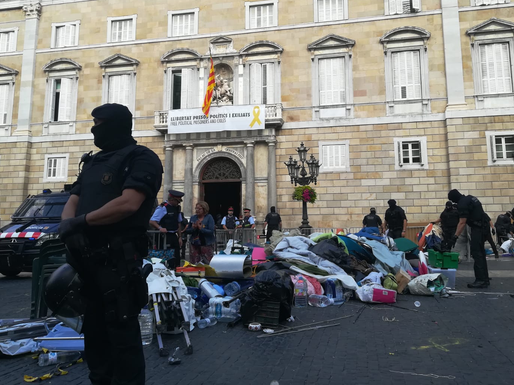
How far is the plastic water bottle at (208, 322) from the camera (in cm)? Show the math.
Opposite edges: (197, 324), (217, 320)
Real size ≈ 26.8 cm
Apparent size = √((217 − 197)² + (324 − 320)²) = 20 px
Focal length ≈ 440 px
Depth = focal length × real size / apparent size = 440 × 26.8 / 20 = 589.6 cm
